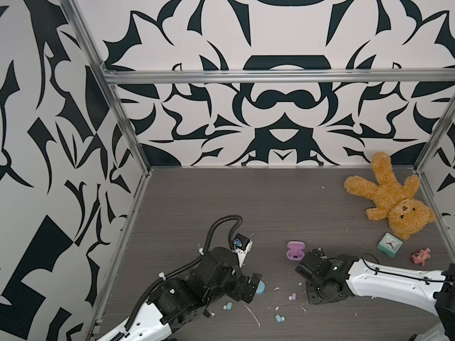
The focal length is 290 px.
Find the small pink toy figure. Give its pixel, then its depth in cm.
(420, 256), 94.6 cm
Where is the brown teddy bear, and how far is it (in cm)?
(408, 215), 98.1 cm
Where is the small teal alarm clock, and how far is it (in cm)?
(389, 243), 99.1 cm
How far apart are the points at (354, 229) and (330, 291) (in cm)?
46.2
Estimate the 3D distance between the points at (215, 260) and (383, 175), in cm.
76.7
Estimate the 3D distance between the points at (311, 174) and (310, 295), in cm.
59.1
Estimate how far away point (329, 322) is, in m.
0.849
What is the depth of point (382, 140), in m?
1.196
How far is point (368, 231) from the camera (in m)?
1.049
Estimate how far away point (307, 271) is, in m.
0.699
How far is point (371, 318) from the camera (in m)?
0.851
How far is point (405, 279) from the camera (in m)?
0.519
